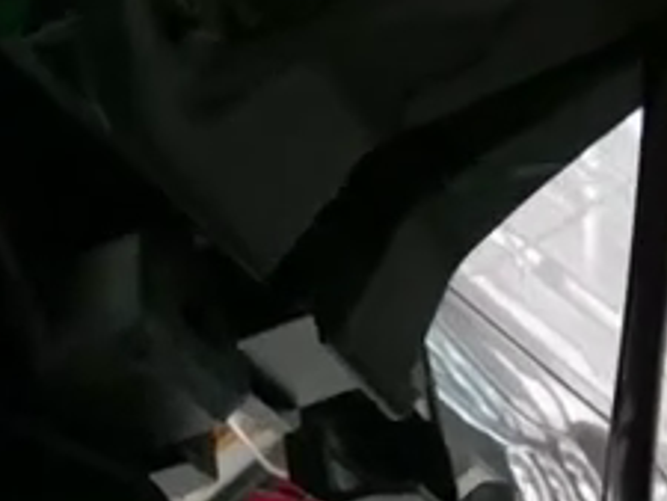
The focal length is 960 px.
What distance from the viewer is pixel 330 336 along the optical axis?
0.128 meters

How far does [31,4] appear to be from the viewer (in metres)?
0.100

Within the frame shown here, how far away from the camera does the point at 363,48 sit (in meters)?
0.106

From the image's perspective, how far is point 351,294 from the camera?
127mm

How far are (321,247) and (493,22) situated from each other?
0.038 metres

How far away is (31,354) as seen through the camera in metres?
0.119

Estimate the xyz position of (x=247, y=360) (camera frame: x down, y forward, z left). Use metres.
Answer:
(0.015, 0.136, 0.011)

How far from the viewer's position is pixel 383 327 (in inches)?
5.17

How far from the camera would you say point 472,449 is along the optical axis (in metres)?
0.589

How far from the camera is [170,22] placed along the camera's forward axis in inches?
4.05

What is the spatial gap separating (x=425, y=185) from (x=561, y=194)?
0.700ft

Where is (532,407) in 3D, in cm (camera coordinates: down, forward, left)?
(8.0, 47.9, -10.1)

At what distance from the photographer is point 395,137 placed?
0.126 meters

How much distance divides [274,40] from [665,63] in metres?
0.044

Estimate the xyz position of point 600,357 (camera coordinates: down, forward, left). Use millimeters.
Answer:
(44, 388, -111)
